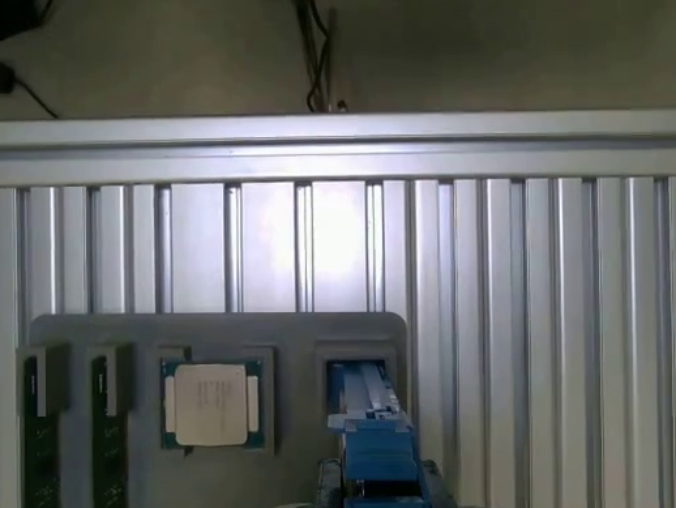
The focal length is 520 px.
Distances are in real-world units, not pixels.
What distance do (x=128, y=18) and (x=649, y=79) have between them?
115.7 centimetres

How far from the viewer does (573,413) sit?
27.8cm

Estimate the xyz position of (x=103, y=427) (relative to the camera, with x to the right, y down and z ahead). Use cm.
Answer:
(-11.8, 8.8, 25.4)

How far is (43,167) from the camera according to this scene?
289 millimetres

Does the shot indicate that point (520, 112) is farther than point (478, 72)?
No

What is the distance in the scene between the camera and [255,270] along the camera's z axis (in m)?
0.285

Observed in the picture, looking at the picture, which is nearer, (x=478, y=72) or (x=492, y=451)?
(x=492, y=451)

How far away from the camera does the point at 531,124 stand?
287 mm

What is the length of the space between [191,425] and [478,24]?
112.6 cm

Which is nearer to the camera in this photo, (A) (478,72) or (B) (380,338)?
(B) (380,338)

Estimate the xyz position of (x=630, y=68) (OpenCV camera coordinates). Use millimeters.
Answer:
(639, -404, 1128)

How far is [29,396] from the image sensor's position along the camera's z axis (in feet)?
0.822

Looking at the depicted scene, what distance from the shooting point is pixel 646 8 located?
1.144 meters

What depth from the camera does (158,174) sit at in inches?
11.34

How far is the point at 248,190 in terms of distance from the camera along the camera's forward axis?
0.947 ft

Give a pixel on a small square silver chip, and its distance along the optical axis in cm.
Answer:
(209, 402), 26.0 cm

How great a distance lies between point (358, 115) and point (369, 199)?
47 mm

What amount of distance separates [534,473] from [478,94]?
3.234ft
